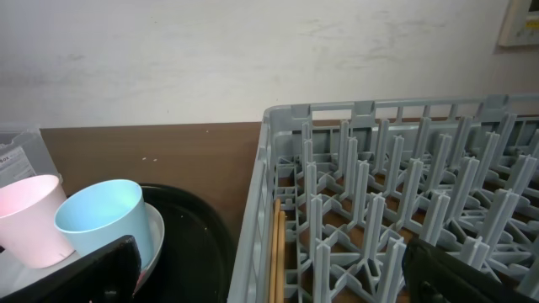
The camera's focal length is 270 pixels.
- Would the blue cup near (99,215) remain out ahead of the end effector after it moves 0.07 metres forward? Reply YES or NO.
- YES
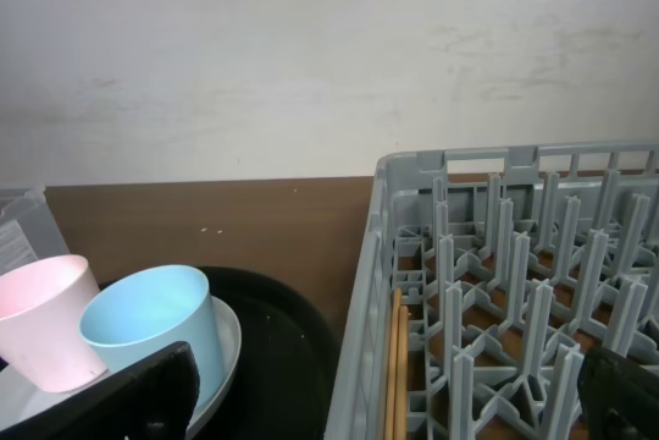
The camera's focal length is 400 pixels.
- Would the pink cup near (42,346) remain out ahead of the end effector after it moves 0.2 metres forward? Reply YES or NO.
- NO
